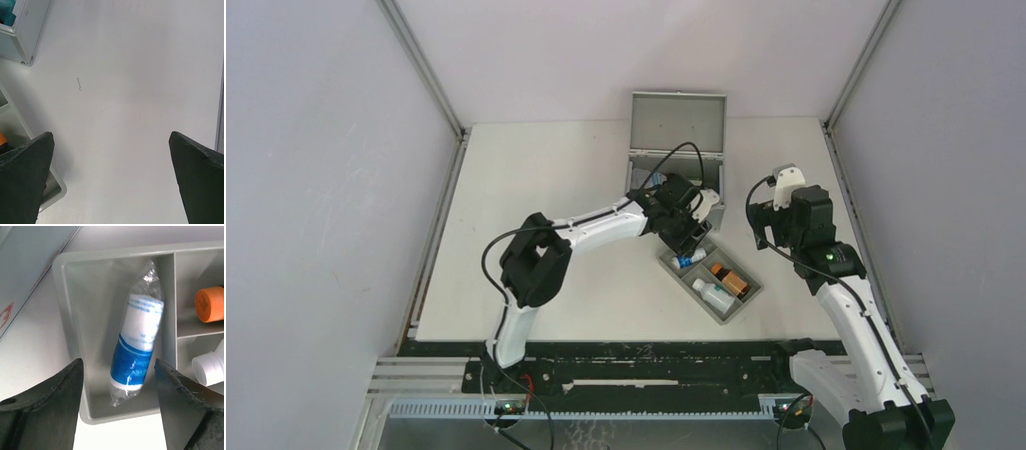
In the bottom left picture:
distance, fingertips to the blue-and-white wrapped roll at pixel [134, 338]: 25 mm
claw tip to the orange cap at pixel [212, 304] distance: 87 mm
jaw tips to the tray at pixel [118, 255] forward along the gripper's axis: 53 mm
